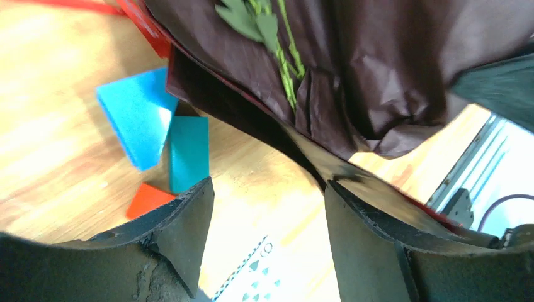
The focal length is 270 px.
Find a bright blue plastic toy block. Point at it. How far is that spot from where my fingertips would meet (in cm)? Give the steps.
Where the fingertips would meet: at (269, 185), depth ~ 14.9 cm
Bright blue plastic toy block: at (138, 104), depth ~ 14.4 cm
Forward = object depth - fingertip depth = 14.4 - 14.9 = -0.5 cm
Right of the fingertips ~ -7.0 cm
Down from the fingertips ~ -4.4 cm
Distance = sqrt(forward**2 + right**2 + down**2) = sqrt((-0.5)**2 + (-7.0)**2 + (-4.4)**2) = 8.3 cm
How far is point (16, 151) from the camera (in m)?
0.141
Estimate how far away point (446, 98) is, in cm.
16.2
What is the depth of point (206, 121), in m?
0.191
